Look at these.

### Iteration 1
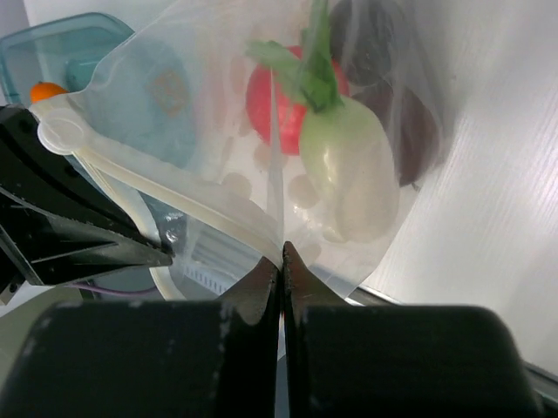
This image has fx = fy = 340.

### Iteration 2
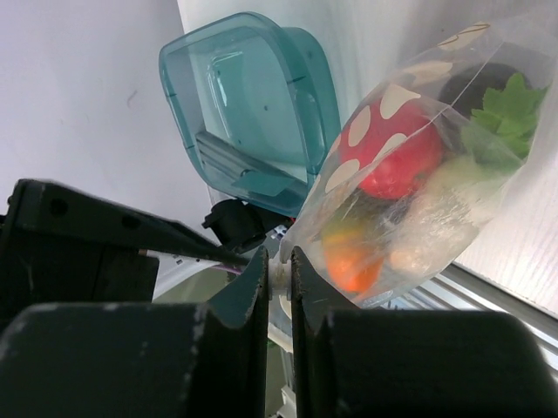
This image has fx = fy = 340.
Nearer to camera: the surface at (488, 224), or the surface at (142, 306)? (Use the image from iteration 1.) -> surface at (142, 306)
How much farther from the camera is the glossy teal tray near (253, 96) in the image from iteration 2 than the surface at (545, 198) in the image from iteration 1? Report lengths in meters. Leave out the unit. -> 0.258
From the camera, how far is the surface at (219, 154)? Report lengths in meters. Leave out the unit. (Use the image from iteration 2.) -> 0.689
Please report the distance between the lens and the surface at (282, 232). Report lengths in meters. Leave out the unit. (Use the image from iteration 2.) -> 0.626
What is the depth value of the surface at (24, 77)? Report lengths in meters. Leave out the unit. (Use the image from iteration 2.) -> 0.559
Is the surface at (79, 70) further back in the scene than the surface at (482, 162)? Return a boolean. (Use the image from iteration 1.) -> True
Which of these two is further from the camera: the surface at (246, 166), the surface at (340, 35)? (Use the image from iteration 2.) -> surface at (246, 166)
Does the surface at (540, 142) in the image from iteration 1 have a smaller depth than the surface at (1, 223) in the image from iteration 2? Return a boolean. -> False
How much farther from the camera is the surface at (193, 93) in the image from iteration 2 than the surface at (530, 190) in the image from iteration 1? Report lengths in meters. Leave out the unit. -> 0.350
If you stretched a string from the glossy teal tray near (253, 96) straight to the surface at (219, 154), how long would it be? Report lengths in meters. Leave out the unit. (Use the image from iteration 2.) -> 0.181
